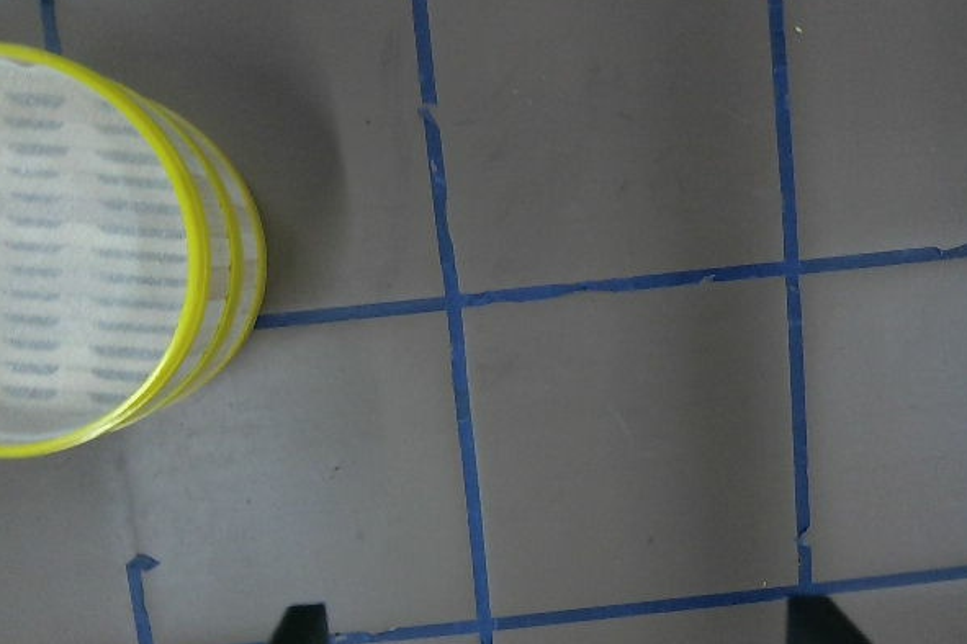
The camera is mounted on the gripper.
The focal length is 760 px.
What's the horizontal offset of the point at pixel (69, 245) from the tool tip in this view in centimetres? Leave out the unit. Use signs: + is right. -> -25.3
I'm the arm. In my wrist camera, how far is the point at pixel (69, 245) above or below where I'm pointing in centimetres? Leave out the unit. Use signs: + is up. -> 8.2
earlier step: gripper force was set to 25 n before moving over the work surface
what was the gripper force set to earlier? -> the gripper force was set to 25 n.
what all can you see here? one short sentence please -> there's a round yellow-rimmed object on a grey surface marked with blue tape lines, plus two dark gripper tips at the bottom edge.
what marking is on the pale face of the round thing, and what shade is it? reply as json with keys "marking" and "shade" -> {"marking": "rows of short dashes", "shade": "grey"}
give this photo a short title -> round object on a taped grid
